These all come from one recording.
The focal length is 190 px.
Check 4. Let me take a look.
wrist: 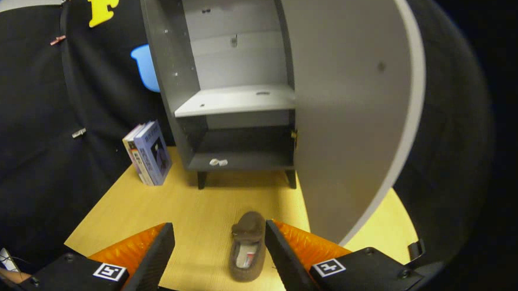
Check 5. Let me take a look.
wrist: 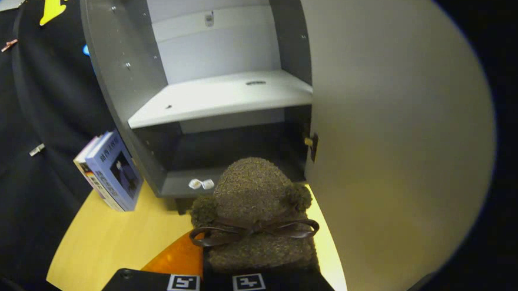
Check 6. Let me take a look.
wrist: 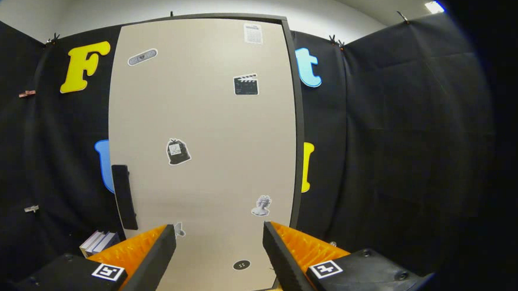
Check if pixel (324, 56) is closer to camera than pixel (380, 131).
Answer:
no
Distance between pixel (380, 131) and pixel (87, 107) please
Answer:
143.7 centimetres
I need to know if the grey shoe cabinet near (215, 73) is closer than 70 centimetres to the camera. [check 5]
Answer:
yes
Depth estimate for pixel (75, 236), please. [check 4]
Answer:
38.6 centimetres
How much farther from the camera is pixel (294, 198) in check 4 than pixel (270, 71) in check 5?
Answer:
11.4 centimetres
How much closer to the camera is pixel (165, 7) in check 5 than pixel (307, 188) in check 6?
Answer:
68.6 centimetres
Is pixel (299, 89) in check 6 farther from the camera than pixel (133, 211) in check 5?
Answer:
no
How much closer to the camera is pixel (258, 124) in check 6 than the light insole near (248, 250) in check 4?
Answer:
7.6 centimetres
